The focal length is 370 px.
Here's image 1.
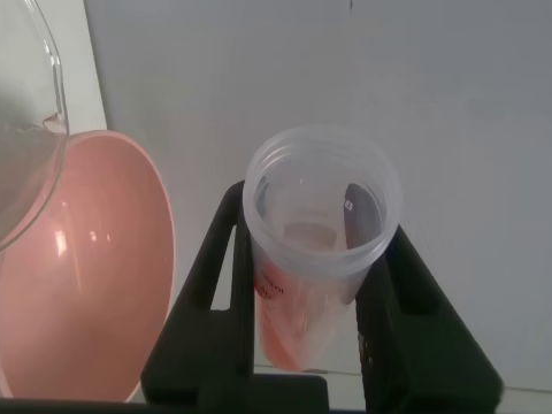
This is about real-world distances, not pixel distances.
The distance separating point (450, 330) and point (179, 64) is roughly 10 inches.
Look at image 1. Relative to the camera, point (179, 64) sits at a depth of 11 inches.
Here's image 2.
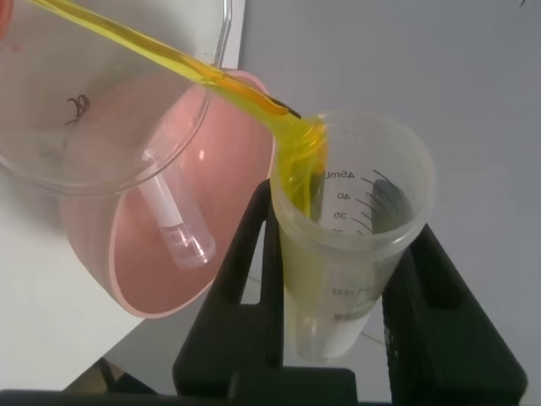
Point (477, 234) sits 11 inches from the camera.
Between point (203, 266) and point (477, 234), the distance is 8 inches.
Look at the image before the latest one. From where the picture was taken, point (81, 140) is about 7 inches away.
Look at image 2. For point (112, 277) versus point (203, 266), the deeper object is point (203, 266).
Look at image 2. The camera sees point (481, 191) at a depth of 11 inches.
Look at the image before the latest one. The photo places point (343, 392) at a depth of 14 inches.
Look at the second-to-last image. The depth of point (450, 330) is 3 inches.
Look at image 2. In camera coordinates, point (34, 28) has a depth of 7 inches.
